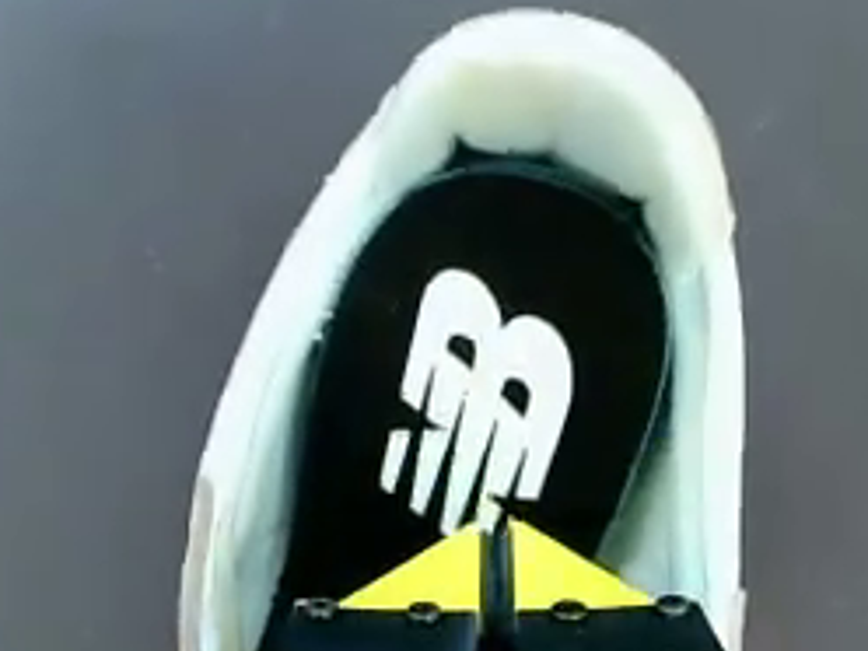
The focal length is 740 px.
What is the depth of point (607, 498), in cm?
12.2
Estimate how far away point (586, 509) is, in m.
0.122
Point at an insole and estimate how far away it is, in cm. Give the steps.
Location: (495, 348)
Edges: (318, 365), (658, 410)
Size in the image = sqrt((658 - 318)^2 + (410 - 365)^2) = 343 px
Physical size ≈ 5.7 cm
Depth = focal length * physical size / size in the image = 740 * 5.7 / 343 = 12.3 cm
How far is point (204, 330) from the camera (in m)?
0.198
